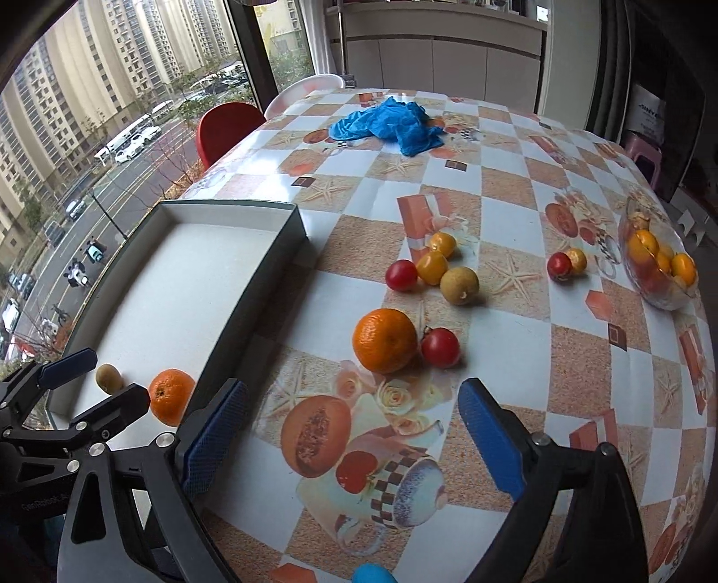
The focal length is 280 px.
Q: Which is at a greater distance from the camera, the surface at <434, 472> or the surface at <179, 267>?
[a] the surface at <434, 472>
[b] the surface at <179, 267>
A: b
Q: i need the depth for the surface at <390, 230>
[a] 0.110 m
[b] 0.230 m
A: b
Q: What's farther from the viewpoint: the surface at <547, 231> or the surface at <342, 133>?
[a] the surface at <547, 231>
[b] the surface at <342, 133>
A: b
